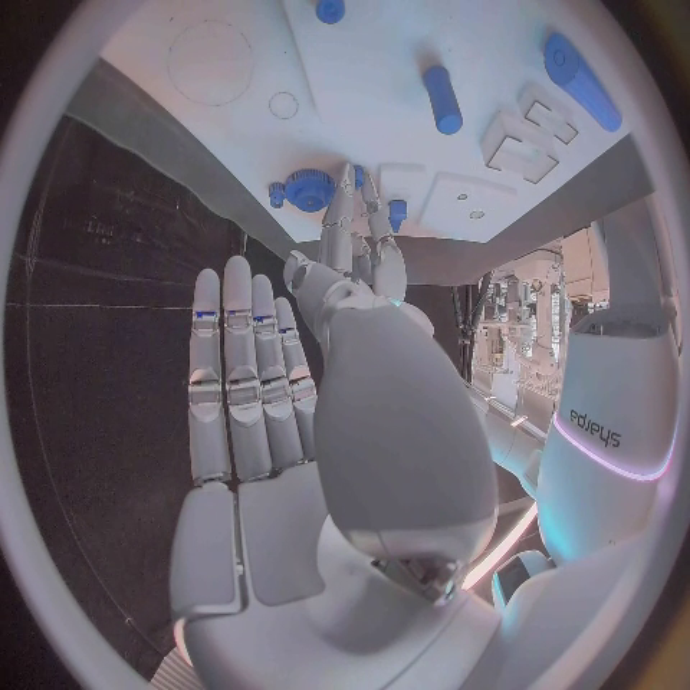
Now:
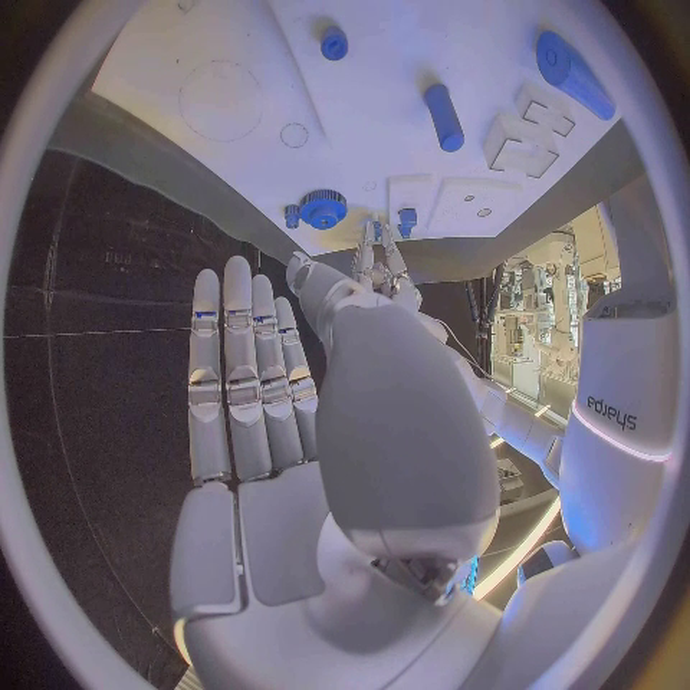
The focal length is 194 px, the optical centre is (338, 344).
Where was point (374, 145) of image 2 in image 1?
[367, 126]
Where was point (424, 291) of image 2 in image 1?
[410, 292]
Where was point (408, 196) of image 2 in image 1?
[400, 186]
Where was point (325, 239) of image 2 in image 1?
[311, 223]
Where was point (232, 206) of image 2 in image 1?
[215, 178]
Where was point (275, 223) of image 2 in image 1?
[258, 201]
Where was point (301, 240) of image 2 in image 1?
[285, 222]
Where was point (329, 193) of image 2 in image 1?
[318, 173]
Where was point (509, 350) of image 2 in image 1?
[490, 359]
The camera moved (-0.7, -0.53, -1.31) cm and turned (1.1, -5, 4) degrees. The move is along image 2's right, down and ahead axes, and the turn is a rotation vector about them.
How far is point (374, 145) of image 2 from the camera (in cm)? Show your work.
Same point in image 1: (367, 126)
Lens distortion: too large to triangulate
Estimated depth: about 13.9 cm
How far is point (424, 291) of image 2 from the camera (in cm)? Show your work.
Same point in image 1: (410, 292)
Lens distortion: too large to triangulate
Estimated depth: about 73.2 cm
